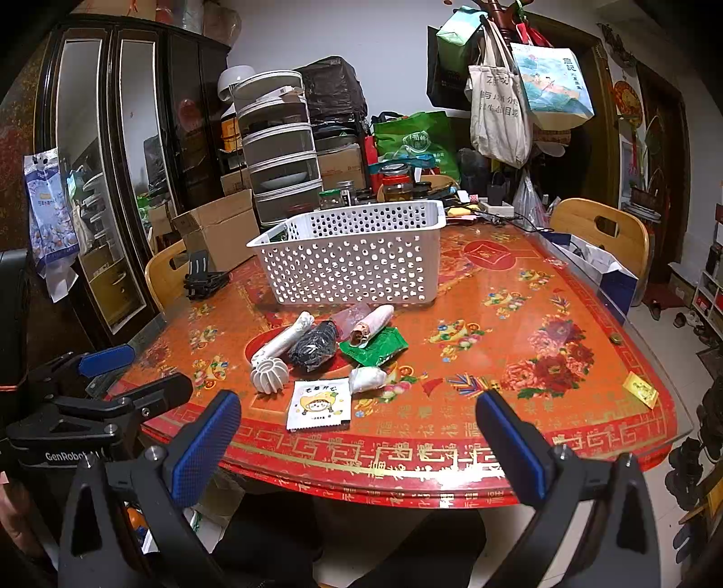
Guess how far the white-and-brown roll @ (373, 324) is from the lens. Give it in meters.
0.333 meters
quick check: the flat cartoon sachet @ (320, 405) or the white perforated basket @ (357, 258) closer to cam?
the flat cartoon sachet
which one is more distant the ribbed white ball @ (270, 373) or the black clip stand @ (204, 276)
the black clip stand
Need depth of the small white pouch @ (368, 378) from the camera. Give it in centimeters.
27.3 centimeters
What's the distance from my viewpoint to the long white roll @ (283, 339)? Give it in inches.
13.0 inches
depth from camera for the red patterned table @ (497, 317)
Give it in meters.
0.360 meters
